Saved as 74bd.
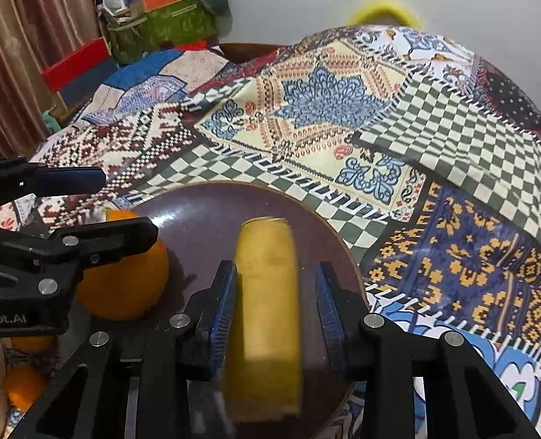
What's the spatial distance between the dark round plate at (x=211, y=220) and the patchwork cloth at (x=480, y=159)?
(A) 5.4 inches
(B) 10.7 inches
B
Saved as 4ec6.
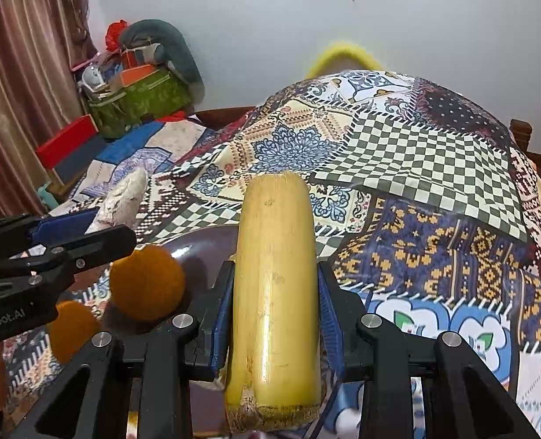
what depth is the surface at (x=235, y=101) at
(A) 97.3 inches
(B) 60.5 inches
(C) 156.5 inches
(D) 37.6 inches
B
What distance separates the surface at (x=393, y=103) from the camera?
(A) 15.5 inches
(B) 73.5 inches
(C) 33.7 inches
A
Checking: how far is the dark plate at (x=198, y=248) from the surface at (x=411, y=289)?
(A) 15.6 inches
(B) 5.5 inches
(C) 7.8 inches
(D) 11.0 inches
C
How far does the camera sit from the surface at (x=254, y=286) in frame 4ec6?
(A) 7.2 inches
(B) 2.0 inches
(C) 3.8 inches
C
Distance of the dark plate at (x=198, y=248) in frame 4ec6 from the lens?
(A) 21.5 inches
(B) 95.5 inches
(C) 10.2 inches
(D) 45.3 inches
C
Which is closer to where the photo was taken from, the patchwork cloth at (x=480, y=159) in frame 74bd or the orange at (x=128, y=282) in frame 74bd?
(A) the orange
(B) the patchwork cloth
A
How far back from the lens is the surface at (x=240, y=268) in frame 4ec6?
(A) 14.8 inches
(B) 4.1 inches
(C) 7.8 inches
B
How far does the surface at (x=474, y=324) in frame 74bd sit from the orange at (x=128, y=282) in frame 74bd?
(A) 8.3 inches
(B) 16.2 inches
A
